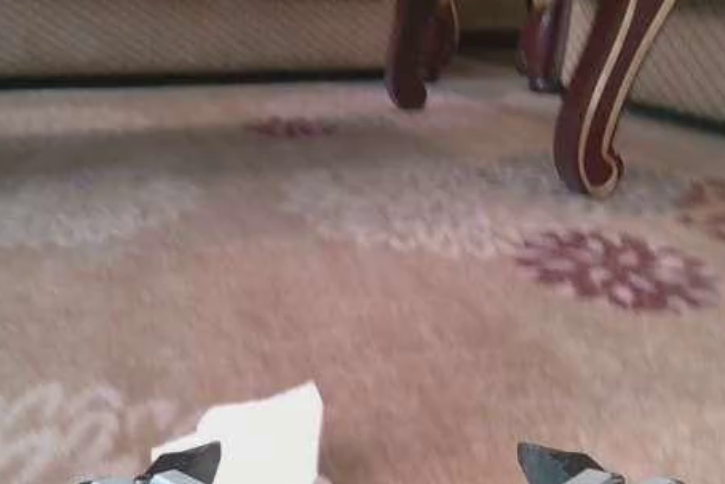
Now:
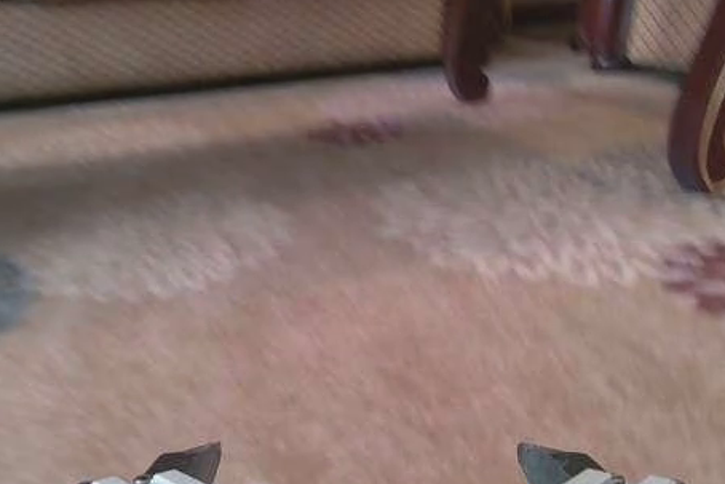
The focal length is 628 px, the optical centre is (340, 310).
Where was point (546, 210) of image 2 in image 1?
[438, 198]
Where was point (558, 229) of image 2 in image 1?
[441, 213]
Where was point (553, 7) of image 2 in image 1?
[506, 32]
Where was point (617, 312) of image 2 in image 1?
[465, 278]
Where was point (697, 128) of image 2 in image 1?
[575, 133]
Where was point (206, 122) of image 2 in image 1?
[154, 110]
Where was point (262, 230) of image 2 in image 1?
[173, 200]
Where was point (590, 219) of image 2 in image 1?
[473, 207]
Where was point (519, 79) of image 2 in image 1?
[459, 94]
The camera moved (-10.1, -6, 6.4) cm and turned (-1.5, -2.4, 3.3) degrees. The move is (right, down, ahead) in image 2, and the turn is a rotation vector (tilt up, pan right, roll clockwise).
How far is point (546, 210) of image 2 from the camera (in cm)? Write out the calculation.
Same point in image 1: (438, 198)
Lens distortion: small
Without the rotation = (438, 198) rotated by (1.5, 2.4, -3.3) degrees = (459, 174)
Shift in x = 459 - 546 = -87 px
Pixels from centre = 459 - 340 = 119 px
Depth = (focal length * move right - pixels from centre * move ahead) / shift = (628 * (-10.1) - 119 * 6.4) / (-87) = (-6342.8 - 761.6) / (-87) = -7104.4 / (-87) = 81.7 cm
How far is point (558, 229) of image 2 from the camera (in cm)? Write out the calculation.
Same point in image 1: (441, 213)
Lens distortion: small
Without the rotation = (441, 213) rotated by (1.5, 2.4, -3.3) degrees = (462, 189)
Shift in x = 462 - 558 = -96 px
Pixels from centre = 462 - 340 = 122 px
Depth = (focal length * move right - pixels from centre * move ahead) / shift = (628 * (-10.1) - 122 * 6.4) / (-96) = (-6342.8 - 780.8) / (-96) = -7123.6 / (-96) = 74.2 cm
